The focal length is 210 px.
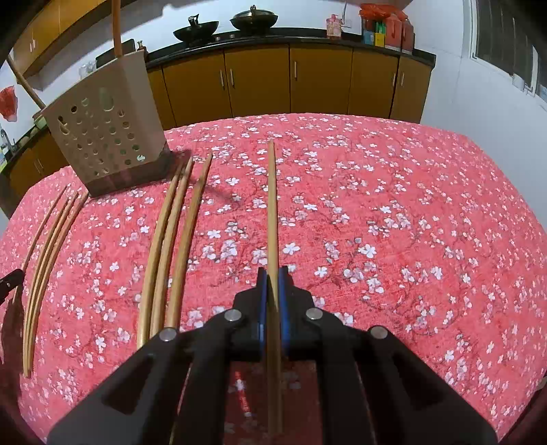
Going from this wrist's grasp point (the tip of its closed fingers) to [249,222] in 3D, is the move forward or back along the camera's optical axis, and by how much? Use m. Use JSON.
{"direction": "forward", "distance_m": 0.034}

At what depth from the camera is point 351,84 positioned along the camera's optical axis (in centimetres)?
111.1

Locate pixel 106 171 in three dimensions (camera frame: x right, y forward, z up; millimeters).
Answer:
(-195, 184, 61)

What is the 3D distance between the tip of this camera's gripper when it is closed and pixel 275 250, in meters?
0.02

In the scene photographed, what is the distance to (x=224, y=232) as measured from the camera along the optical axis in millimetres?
158

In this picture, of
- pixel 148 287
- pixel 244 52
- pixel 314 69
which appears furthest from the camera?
pixel 314 69

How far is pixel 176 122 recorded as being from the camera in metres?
1.16

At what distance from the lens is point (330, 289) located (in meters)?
0.12

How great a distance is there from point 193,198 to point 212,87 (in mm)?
1199

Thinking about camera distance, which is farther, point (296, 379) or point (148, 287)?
point (148, 287)

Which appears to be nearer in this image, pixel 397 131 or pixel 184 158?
pixel 184 158

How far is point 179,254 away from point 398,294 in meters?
0.16

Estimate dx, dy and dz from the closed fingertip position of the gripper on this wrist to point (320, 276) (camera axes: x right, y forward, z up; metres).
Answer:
(0.030, 0.002, 0.003)

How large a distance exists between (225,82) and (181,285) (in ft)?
4.19

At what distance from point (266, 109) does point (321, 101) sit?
37.3 centimetres

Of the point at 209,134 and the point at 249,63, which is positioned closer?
the point at 209,134

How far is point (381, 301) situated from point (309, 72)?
1.36 metres

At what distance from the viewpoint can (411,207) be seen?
0.17 meters

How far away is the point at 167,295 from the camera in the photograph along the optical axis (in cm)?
12.5

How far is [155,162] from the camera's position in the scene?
19.8 cm

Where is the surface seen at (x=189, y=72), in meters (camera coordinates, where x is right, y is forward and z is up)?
(-0.485, 0.929, 0.883)

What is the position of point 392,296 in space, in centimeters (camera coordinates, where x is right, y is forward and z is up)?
(7.9, 11.6, -4.8)

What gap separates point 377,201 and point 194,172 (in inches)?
7.41

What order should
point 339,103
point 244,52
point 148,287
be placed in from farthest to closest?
1. point 339,103
2. point 244,52
3. point 148,287

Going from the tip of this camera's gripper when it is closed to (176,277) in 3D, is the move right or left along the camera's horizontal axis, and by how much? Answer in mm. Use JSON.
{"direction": "left", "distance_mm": 68}

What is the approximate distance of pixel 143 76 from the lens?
14.6 cm

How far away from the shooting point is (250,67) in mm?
982
